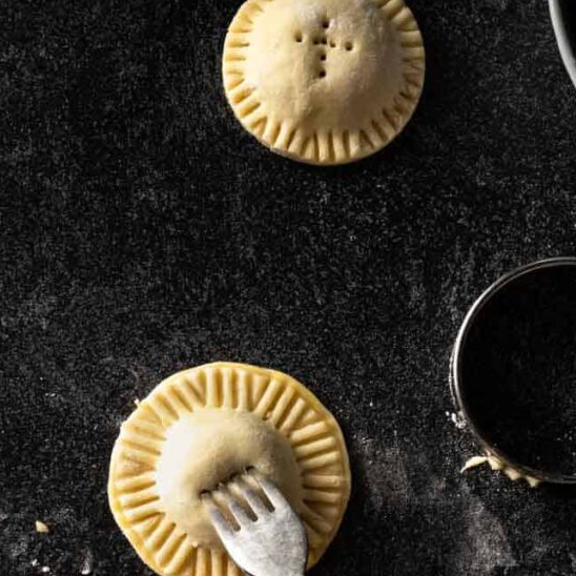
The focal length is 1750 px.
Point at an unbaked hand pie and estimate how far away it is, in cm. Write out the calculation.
Pixel: (212, 453)
Endpoints: (120, 526), (329, 412)
Size in the image = √((329 − 120)² + (526 − 412)²) = 238 px
True size ≈ 7.8 cm
Depth = focal length × true size / size in the image = 1750 × 7.8 / 238 = 57.4 cm
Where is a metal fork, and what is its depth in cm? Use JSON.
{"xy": [279, 558], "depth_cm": 55.7}
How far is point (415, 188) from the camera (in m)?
0.583
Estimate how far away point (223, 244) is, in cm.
58.2
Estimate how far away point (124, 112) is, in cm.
58.4
